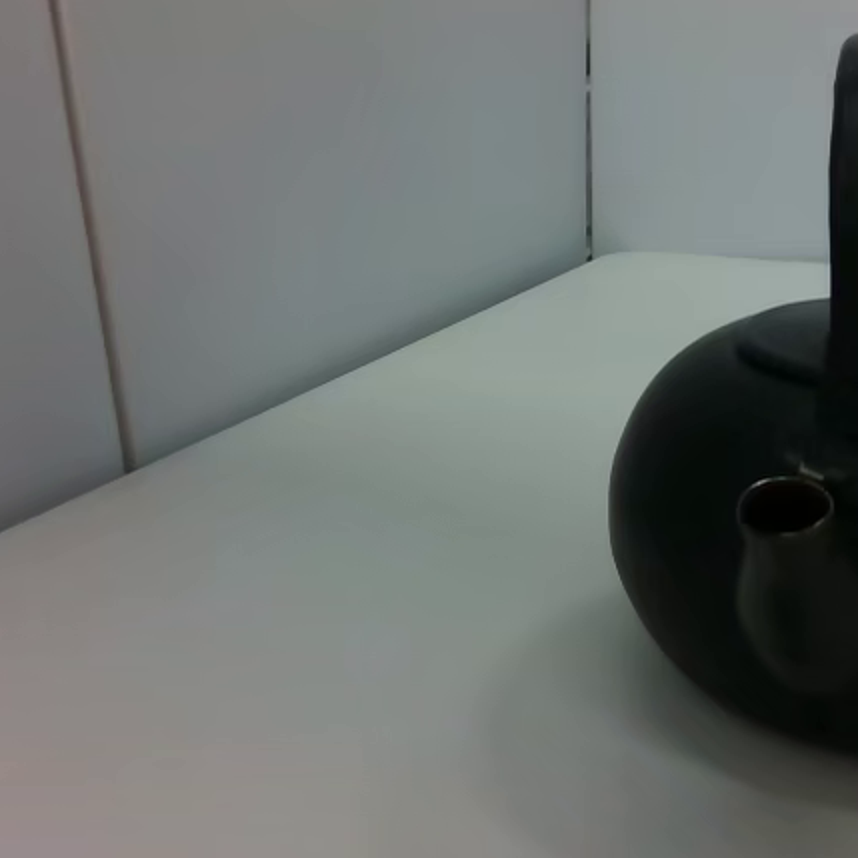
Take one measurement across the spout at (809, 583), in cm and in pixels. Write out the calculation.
True size ≈ 2.4 cm
Edges: (740, 620), (855, 559)
Size in the image = √((855 − 740)² + (620 − 559)²) = 130 px
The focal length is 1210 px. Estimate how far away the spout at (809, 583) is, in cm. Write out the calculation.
Distance from the camera = focal length × true size ÷ size in the image = 1210 × 2.4 ÷ 130 = 22.3 cm
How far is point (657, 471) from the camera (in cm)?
28.4
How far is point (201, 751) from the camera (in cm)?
29.7
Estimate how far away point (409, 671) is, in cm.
32.5
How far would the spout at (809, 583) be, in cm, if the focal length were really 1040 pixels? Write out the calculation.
Distance from the camera = focal length × true size ÷ size in the image = 1040 × 2.4 ÷ 130 = 19.2 cm
